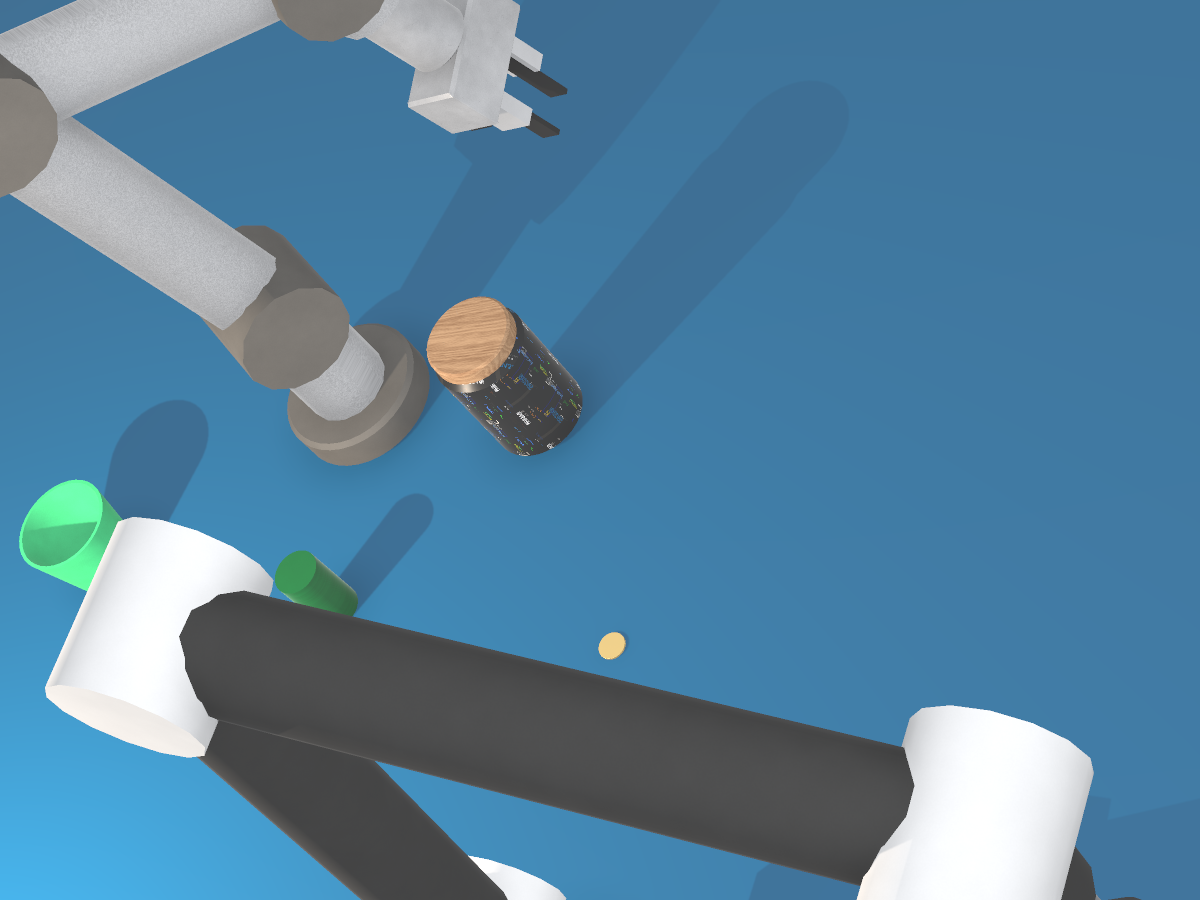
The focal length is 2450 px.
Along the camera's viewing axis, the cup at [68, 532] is 214 centimeters out.
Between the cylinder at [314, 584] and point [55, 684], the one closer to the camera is point [55, 684].
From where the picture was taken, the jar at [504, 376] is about 190 centimeters away.
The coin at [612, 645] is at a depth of 186 centimeters.
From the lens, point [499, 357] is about 189 centimeters away.
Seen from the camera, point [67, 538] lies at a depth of 214 centimeters.
